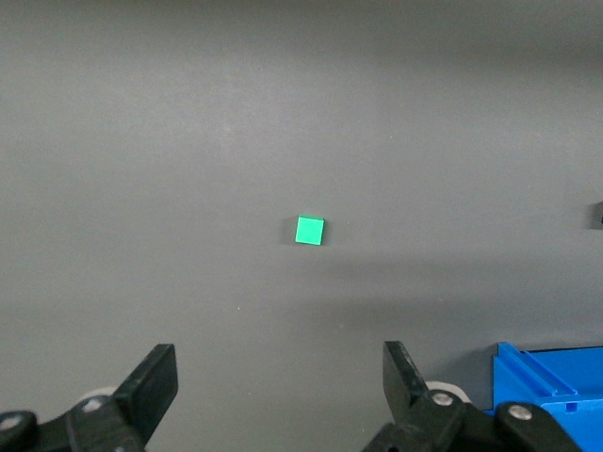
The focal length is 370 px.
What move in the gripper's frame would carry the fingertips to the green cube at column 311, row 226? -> You'd move 20 mm to the right, 36 mm up and 363 mm forward.
